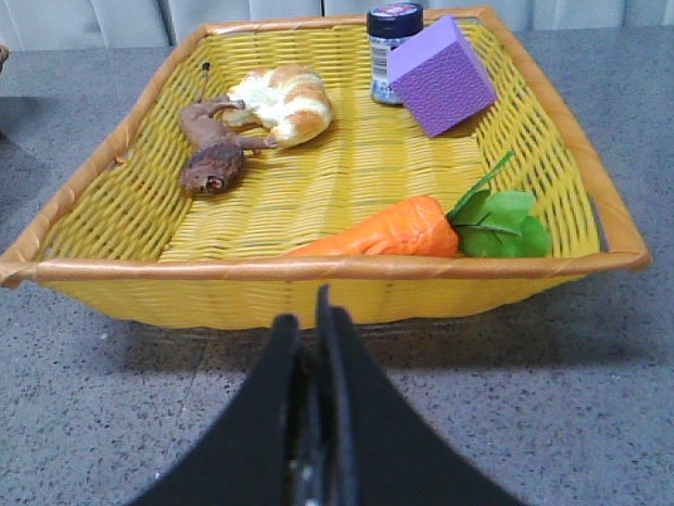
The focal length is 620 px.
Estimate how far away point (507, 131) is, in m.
0.430
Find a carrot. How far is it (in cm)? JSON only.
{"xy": [412, 226], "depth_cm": 32.5}
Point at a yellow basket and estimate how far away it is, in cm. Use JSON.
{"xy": [293, 201], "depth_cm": 43.8}
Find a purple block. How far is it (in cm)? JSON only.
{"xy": [437, 73], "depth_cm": 45.9}
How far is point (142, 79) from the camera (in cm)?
68.6
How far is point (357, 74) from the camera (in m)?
0.593
